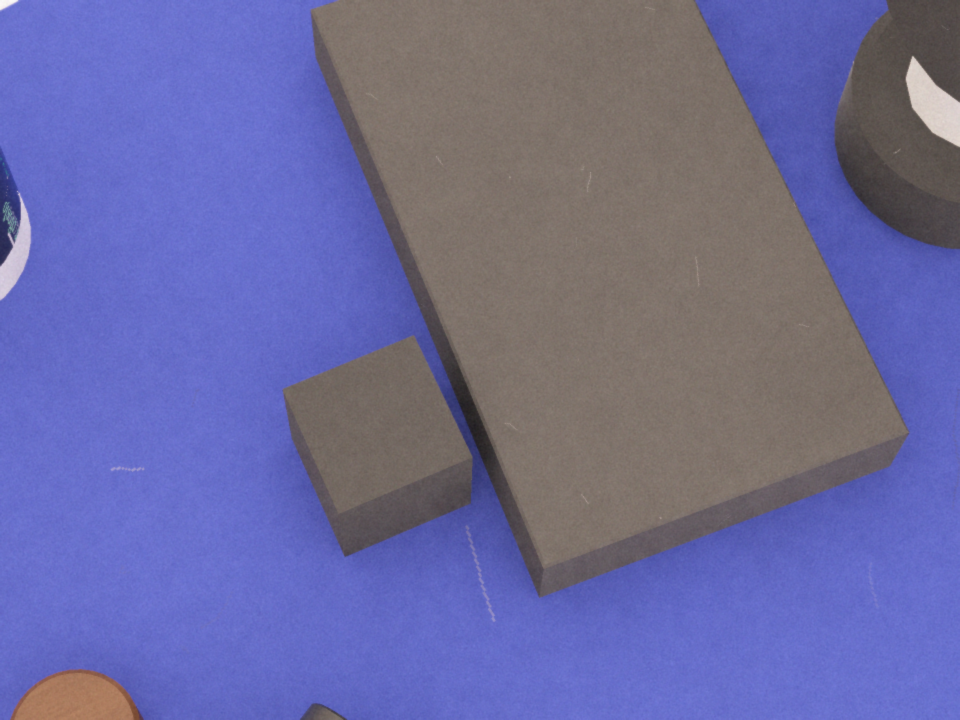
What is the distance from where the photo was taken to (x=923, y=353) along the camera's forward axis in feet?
1.917

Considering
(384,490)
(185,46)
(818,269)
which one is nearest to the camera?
(384,490)

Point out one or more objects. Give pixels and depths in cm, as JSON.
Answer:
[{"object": "box", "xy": [605, 269], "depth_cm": 56.2}]

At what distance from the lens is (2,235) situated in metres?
0.565

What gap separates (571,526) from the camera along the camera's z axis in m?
0.534

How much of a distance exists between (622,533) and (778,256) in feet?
0.291

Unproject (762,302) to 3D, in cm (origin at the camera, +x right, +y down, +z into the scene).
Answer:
(7.4, -1.5, 55.9)

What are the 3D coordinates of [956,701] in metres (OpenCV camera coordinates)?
(0.123, 0.088, 0.547)

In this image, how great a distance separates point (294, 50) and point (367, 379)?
12.6 centimetres

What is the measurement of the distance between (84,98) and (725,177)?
0.609 feet

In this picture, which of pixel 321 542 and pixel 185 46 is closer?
pixel 321 542

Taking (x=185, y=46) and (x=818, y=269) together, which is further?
(x=185, y=46)

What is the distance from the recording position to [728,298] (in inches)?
22.01

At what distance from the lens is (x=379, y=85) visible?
1.908ft

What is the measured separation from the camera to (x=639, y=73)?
58.4cm

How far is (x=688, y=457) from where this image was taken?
54.2 centimetres

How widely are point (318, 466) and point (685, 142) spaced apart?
0.449 ft

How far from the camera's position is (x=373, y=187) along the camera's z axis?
0.592 metres
